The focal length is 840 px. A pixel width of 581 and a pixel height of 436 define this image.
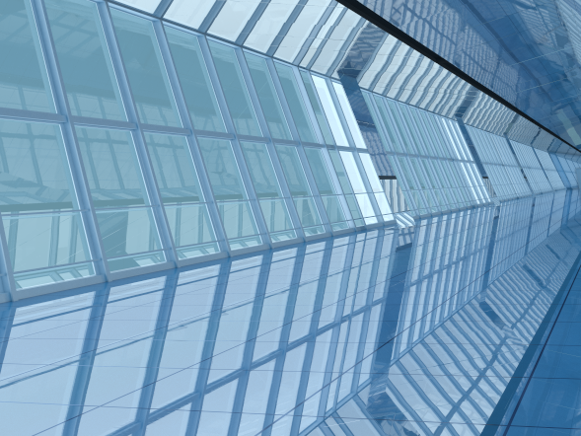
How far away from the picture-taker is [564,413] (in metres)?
4.19

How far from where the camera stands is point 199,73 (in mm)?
39700

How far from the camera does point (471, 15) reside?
563 inches

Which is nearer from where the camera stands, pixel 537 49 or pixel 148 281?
pixel 148 281

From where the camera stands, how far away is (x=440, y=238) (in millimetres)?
18061

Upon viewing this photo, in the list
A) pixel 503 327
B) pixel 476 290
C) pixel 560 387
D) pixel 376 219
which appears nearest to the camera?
pixel 560 387

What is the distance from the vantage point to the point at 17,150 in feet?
142

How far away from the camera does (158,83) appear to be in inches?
1564

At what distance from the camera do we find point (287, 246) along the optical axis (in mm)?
18165

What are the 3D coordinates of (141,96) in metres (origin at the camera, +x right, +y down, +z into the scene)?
(-7.06, -5.53, 39.85)

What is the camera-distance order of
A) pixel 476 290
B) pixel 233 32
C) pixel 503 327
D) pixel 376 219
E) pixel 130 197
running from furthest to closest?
1. pixel 130 197
2. pixel 376 219
3. pixel 233 32
4. pixel 476 290
5. pixel 503 327

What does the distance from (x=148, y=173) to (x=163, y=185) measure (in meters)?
24.4

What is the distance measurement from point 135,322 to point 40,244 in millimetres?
35907

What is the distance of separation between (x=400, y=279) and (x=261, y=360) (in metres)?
4.73

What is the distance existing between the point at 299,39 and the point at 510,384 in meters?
12.9

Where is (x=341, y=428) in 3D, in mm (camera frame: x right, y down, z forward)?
(212, 853, 4118)

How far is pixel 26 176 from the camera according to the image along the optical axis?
42.9 meters

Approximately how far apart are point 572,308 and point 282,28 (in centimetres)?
923

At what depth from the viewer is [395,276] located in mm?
10671

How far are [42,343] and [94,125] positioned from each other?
6588 millimetres

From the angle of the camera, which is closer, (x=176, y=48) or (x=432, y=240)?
(x=432, y=240)

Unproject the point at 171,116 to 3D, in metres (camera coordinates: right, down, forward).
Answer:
(-5.45, -4.44, 38.77)

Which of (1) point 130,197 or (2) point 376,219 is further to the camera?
(1) point 130,197
